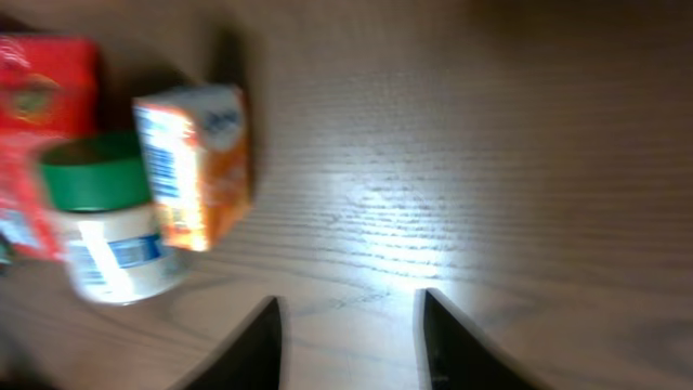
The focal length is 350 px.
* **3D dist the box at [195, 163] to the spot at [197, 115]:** 0.02m
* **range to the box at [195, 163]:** 0.16m
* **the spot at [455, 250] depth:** 0.20m
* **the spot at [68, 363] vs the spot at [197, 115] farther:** the spot at [68, 363]
